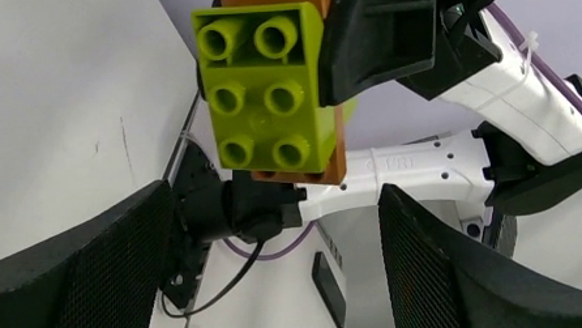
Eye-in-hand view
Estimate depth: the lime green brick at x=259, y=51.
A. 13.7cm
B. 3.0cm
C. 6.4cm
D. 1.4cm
A

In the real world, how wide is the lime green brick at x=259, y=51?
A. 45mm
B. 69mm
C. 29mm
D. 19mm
C

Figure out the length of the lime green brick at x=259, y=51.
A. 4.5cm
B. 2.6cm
A

